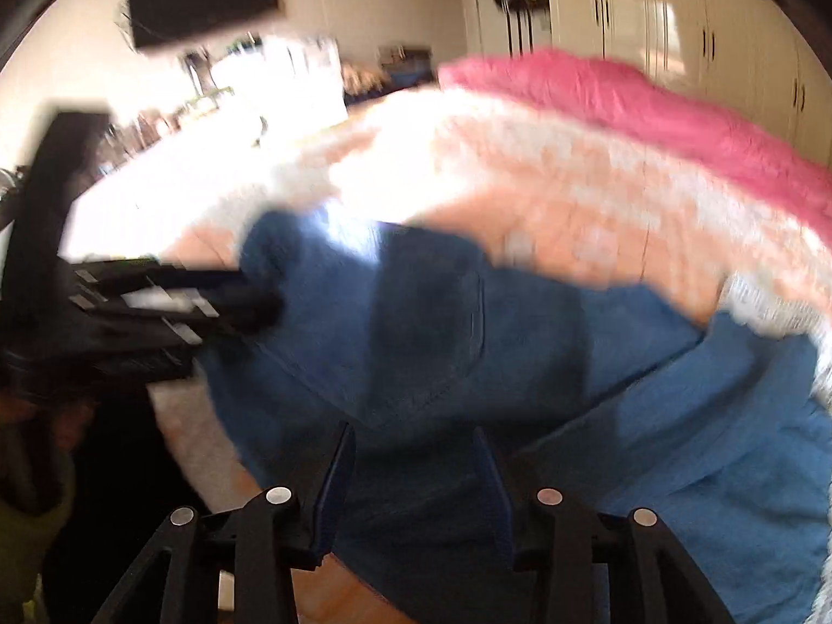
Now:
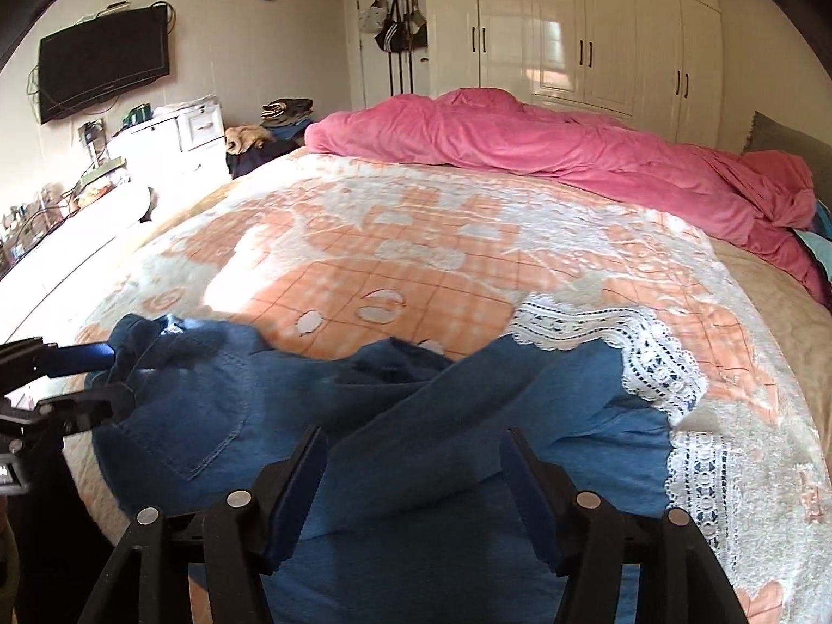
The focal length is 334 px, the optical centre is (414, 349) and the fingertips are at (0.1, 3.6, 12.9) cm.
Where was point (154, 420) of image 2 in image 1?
[319, 338]
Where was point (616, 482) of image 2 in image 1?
[807, 476]
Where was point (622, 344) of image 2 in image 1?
[817, 343]
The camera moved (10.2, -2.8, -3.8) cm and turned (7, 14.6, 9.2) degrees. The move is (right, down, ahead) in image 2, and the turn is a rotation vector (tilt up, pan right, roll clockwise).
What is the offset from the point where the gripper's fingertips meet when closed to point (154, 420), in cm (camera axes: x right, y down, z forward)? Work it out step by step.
In image 1: (319, 338)
Lens distortion: too large to triangulate
Estimated depth ≈ 19.0 cm
Right of the camera ≈ -19.4 cm
Down from the camera ≈ 5.4 cm
Offset = (right, down, depth) − fingertips = (-19.4, 5.4, 19.0) − (0.1, 3.6, 12.9) = (-19.5, 1.8, 6.1) cm
If I closed now, would that point be between the fingertips? no
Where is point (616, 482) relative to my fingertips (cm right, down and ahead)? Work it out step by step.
In image 1: (807, 476)
Lens distortion: too large to triangulate
Estimated depth ≈ 16.1 cm
Right of the camera ≈ 12.1 cm
Down from the camera ≈ 8.0 cm
Offset = (right, down, depth) − fingertips = (12.1, 8.0, 16.1) − (0.1, 3.6, 12.9) = (12.0, 4.4, 3.2) cm
If I closed now, would that point be between the fingertips? no
